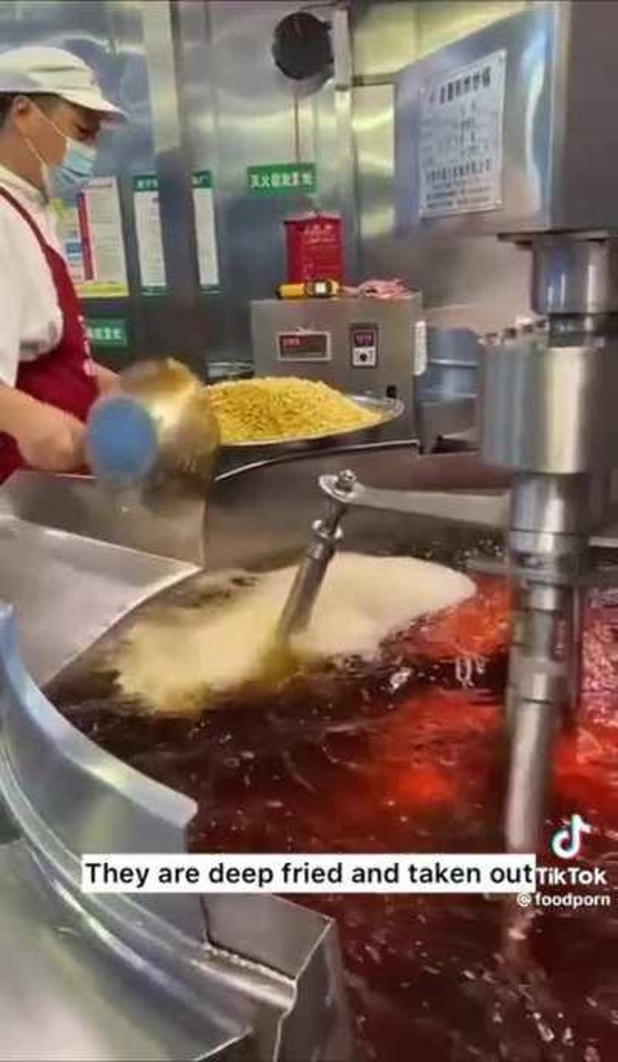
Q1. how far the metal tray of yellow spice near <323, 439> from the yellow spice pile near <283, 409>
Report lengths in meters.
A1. 0.089 meters

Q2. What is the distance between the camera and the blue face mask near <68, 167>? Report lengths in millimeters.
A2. 2463 millimeters

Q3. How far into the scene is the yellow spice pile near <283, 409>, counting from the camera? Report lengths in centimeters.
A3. 278.0 centimeters

